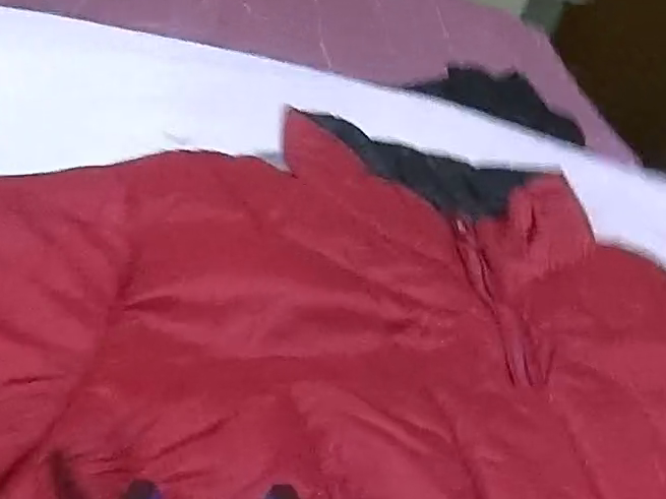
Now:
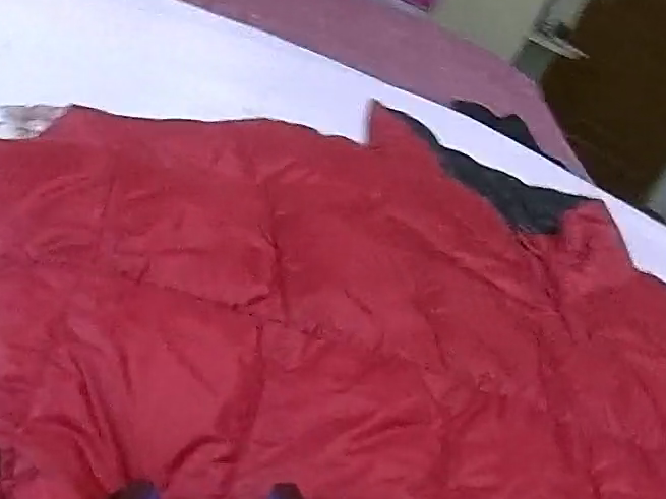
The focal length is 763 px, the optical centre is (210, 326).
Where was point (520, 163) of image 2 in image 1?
[475, 140]
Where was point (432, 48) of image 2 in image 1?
[432, 11]
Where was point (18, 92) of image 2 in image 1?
out of view
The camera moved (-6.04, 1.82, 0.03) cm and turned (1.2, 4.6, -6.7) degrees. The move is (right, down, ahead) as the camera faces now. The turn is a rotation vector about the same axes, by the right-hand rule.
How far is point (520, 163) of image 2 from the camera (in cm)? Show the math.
In image 1: (475, 140)
Lens distortion: too large to triangulate
Depth ≈ 48.5 cm
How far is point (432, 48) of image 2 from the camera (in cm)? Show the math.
In image 1: (432, 11)
Lens distortion: too large to triangulate
Depth ≈ 168.1 cm
